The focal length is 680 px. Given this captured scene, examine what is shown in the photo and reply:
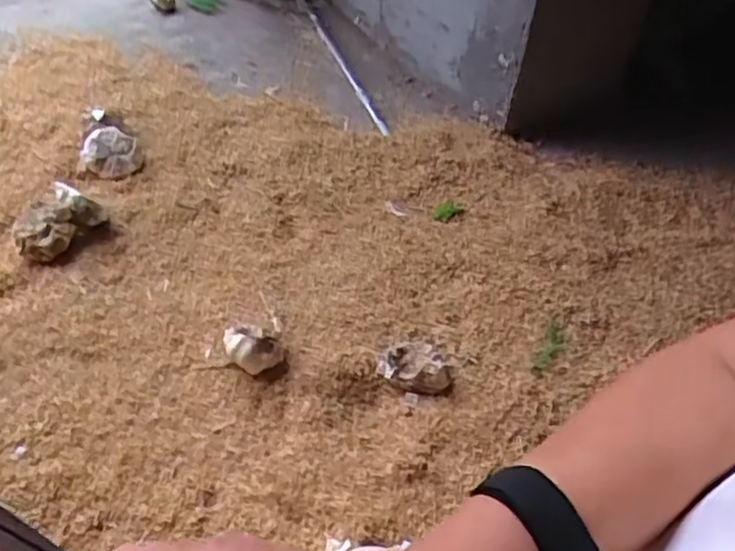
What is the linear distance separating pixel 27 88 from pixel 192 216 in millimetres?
383

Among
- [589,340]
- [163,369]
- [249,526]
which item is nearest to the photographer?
[249,526]

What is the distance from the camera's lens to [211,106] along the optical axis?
109.1 centimetres

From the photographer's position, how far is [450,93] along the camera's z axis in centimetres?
126.9

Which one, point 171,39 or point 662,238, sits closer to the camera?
point 662,238

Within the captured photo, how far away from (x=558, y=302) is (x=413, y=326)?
203mm

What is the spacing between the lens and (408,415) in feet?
2.499

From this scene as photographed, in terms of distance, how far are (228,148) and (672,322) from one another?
674 mm

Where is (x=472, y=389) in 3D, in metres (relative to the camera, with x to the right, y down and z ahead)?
(0.119, 0.129, 0.779)

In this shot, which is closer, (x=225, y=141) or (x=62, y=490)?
(x=62, y=490)

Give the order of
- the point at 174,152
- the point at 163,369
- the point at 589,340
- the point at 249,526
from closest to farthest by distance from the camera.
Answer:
the point at 249,526 → the point at 163,369 → the point at 589,340 → the point at 174,152

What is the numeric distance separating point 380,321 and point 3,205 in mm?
513

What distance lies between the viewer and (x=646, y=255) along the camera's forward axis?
1001 mm

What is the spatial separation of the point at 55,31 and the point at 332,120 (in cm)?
55.1

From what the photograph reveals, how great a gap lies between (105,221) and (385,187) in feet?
1.315

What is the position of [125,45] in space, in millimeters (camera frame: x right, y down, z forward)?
(-425, -404, 1201)

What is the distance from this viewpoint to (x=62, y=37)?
48.23 inches

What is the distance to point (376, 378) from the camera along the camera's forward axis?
79.4cm

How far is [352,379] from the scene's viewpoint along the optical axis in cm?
78.1

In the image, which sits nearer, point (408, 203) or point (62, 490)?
point (62, 490)

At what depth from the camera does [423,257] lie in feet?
3.080

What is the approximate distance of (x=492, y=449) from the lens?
74.0cm

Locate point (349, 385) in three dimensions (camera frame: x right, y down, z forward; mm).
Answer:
(-20, 125, 778)
